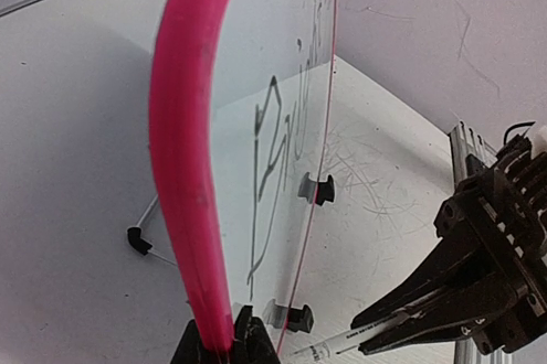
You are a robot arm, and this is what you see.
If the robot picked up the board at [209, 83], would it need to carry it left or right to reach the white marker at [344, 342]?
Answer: Right
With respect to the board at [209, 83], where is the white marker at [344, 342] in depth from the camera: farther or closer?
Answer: Farther
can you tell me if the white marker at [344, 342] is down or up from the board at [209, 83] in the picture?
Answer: Down
